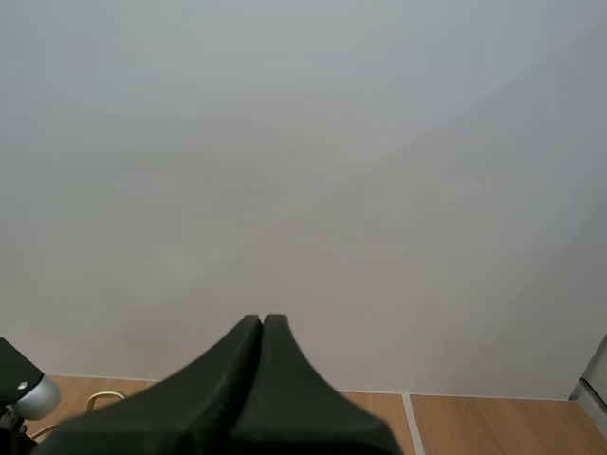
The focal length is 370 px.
the point at 302,235 range from camera = 45 centimetres.
the point at 202,68 range from camera = 36 centimetres.
the point at 362,163 range from camera = 40 centimetres.
the point at 340,93 range from camera = 37 centimetres.
the point at 360,357 range from camera = 54 centimetres.
the point at 148,131 range from camera = 39 centimetres.
depth to the point at 531,234 = 44 centimetres.
